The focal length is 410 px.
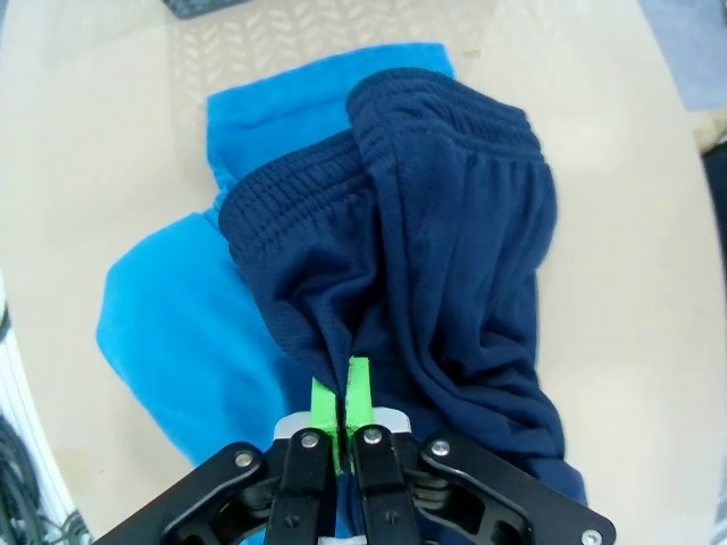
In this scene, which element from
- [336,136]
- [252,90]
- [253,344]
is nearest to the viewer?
[336,136]

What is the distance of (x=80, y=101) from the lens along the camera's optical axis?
0.247 metres

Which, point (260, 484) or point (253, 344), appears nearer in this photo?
point (260, 484)

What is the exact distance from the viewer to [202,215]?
0.667ft

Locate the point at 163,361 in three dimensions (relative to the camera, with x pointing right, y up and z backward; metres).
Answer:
(-0.099, -0.038, -0.185)

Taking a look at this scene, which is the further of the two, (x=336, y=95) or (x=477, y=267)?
(x=336, y=95)

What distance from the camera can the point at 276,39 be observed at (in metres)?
0.248

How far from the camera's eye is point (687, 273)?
25.8 cm

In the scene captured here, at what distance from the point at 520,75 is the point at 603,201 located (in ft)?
0.350

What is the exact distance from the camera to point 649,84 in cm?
25.2

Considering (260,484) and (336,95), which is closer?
(260,484)

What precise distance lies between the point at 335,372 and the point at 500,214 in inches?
3.55

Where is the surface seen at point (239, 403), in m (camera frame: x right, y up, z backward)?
(-0.058, -0.056, -0.181)

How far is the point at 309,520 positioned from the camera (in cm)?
7.6

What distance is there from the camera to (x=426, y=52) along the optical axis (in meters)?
0.242

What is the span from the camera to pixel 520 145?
6.57 inches

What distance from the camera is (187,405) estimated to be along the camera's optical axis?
184 millimetres

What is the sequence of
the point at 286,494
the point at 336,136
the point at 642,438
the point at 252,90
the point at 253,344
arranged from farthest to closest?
the point at 642,438
the point at 252,90
the point at 253,344
the point at 336,136
the point at 286,494

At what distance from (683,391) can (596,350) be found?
0.359 feet

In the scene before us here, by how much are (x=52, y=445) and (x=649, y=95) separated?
571mm

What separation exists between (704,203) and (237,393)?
373 millimetres

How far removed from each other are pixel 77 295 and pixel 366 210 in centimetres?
24.2

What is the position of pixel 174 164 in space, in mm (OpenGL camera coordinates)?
(-127, 80, -250)
